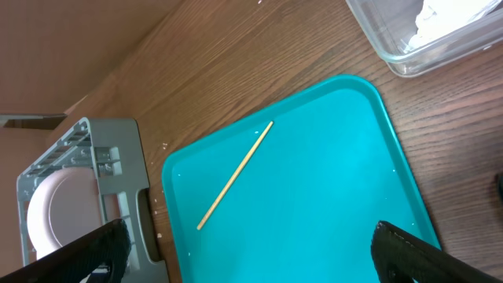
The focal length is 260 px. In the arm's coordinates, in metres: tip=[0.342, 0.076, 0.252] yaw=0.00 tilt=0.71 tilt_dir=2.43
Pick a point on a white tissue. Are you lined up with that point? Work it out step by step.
White tissue: at (446, 15)
Spot straight below the gripper: (365, 172)
Error right in the image ≈ 0.077 m
Error up in the image ≈ 0.158 m
Image right, in the arm's axes = (cos(yaw), sin(yaw)) = (cos(0.00), sin(0.00)) = (1.000, 0.000)
Image up, in the arm's axes = (-sin(yaw), cos(yaw)) = (0.000, 1.000)
Move = error right × image right + error up × image up = 0.077 × (1.000, 0.000) + 0.158 × (0.000, 1.000) = (0.077, 0.158) m
Goal = tip + move = (0.342, 0.076) + (0.077, 0.158) = (0.419, 0.234) m
Distance to move = √(0.077² + 0.158²) = 0.176 m
Lined up (within 0.02 m)? 0.176 ≥ 0.02, so no
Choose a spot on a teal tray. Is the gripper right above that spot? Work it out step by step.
Teal tray: at (324, 183)
Spot straight below the gripper: (365, 172)
Error right in the image ≈ -0.051 m
Error up in the image ≈ -0.019 m
Image right, in the arm's axes = (cos(yaw), sin(yaw)) = (cos(0.00), sin(0.00)) = (1.000, 0.000)
Image up, in the arm's axes = (-sin(yaw), cos(yaw)) = (0.000, 1.000)
Move = error right × image right + error up × image up = -0.051 × (1.000, 0.000) + (-0.019) × (0.000, 1.000) = (-0.051, -0.019) m
Goal = tip + move = (0.342, 0.076) + (-0.051, -0.019) = (0.291, 0.057) m
Distance to move = √((-0.051)² + (-0.019)²) = 0.054 m
Lined up (within 0.02 m)? 0.054 ≥ 0.02, so no
